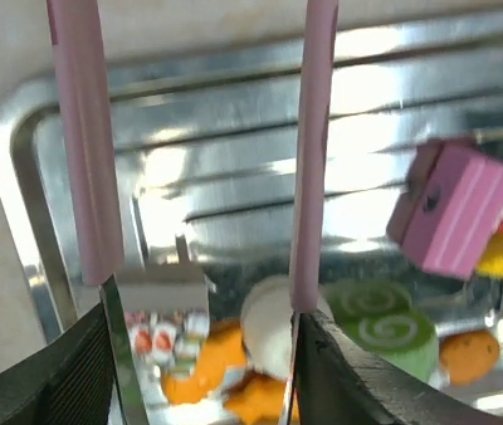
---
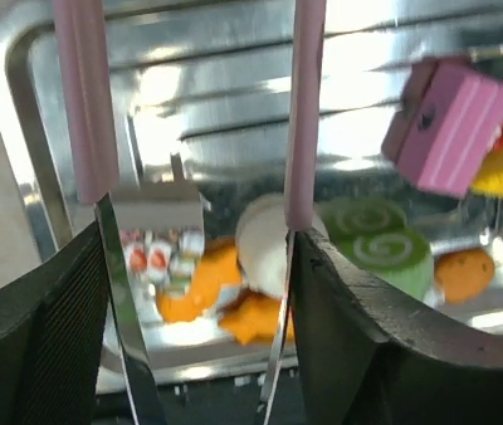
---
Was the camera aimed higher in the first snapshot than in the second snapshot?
yes

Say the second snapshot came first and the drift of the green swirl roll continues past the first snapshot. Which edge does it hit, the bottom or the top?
the bottom

